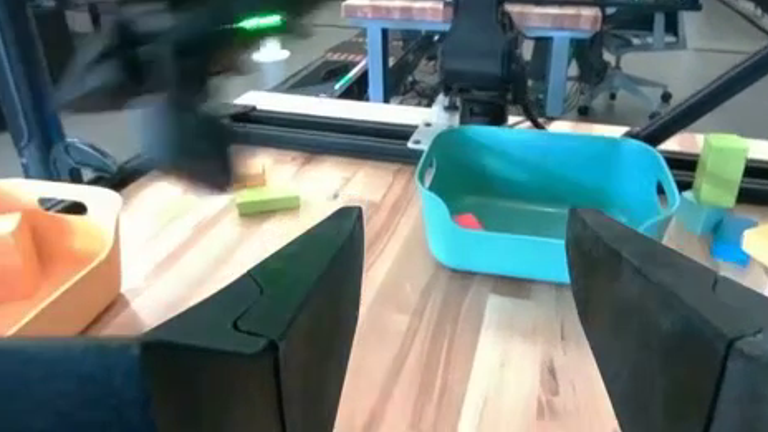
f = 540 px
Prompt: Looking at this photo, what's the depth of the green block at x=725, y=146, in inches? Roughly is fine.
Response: 19 inches

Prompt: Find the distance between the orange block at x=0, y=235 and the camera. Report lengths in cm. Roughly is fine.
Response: 39 centimetres

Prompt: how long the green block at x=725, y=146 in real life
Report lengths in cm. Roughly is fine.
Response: 7 centimetres

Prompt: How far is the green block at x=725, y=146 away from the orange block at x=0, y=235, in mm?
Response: 590 millimetres

